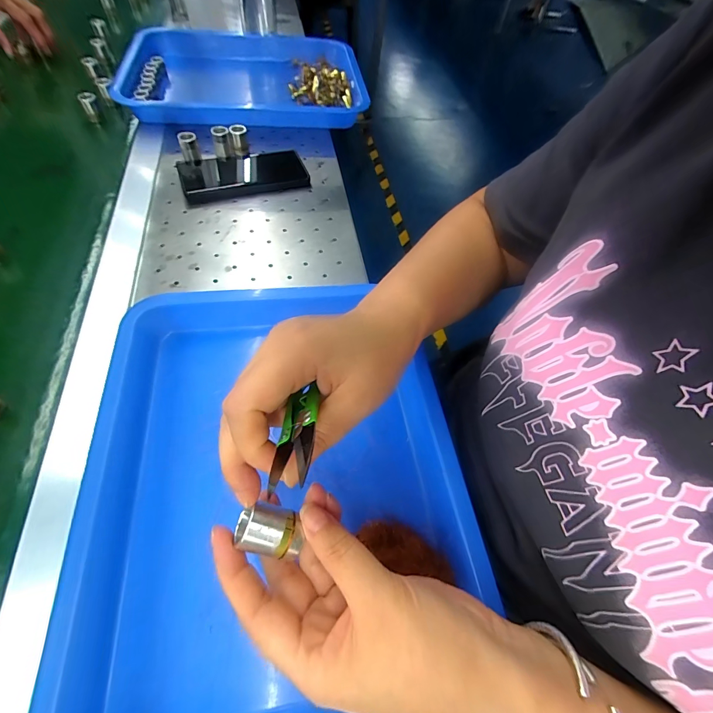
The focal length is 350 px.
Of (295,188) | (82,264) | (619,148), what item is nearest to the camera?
(619,148)

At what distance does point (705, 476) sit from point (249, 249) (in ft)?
1.351

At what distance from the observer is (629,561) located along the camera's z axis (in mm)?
165

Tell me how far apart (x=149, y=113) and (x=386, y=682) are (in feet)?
2.225

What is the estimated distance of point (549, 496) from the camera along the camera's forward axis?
0.653 ft

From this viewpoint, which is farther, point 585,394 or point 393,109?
point 393,109

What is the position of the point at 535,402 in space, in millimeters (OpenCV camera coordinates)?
(109, 28, 216)

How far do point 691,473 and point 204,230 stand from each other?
1.518ft

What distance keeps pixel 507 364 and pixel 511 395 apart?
0.021m

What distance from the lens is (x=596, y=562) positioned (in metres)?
0.175

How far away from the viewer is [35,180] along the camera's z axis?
494 mm

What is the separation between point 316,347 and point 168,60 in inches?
31.94

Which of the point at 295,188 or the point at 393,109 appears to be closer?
the point at 295,188

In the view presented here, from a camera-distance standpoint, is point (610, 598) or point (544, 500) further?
point (544, 500)

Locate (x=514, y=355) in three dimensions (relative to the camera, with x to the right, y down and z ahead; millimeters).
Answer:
(104, -1, 233)

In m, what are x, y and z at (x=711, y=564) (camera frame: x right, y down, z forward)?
(0.145, 0.085, 0.144)

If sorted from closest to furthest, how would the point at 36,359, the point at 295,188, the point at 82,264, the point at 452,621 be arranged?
the point at 452,621 < the point at 36,359 < the point at 82,264 < the point at 295,188

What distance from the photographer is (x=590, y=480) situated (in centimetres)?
18.4

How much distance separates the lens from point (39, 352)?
312 millimetres

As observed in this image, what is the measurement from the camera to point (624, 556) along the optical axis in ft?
0.546

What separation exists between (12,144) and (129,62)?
0.220m

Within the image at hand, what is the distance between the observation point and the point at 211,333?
32.3 cm

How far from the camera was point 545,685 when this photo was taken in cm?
14.3
